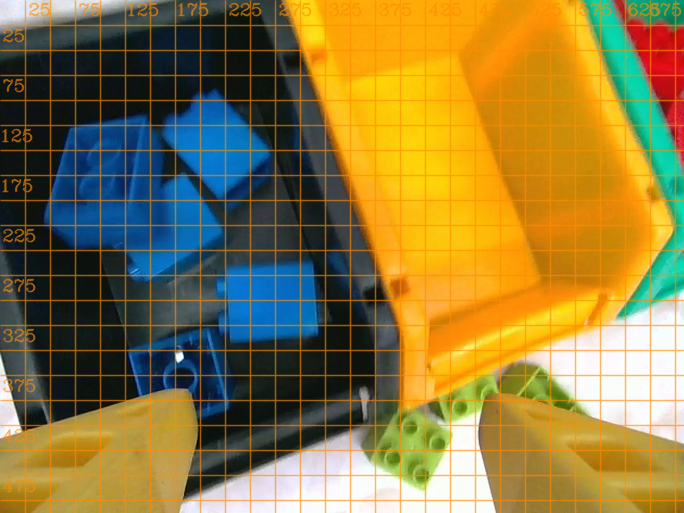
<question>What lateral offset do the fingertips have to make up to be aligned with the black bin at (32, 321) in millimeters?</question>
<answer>97 mm to the left</answer>
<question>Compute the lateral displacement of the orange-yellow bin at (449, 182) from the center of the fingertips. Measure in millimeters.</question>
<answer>62 mm to the right</answer>
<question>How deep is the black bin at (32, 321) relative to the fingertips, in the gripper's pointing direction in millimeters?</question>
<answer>around 40 mm</answer>
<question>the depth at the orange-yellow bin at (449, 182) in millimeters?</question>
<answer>around 235 mm</answer>
